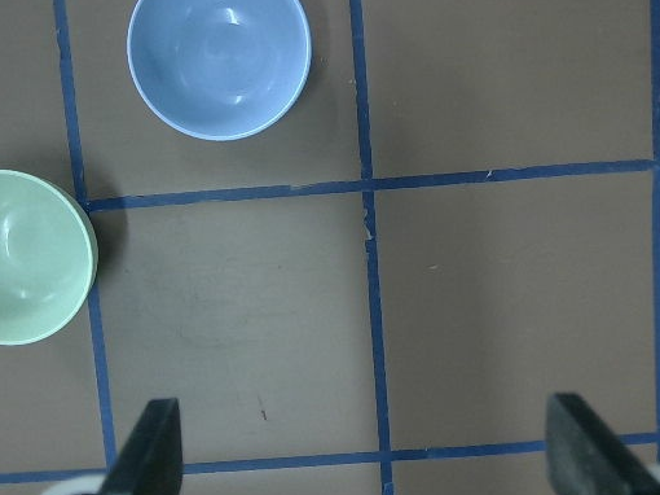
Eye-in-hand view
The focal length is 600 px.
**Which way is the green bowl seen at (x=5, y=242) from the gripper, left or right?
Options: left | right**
left

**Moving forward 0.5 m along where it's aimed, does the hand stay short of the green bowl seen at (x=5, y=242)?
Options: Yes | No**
No

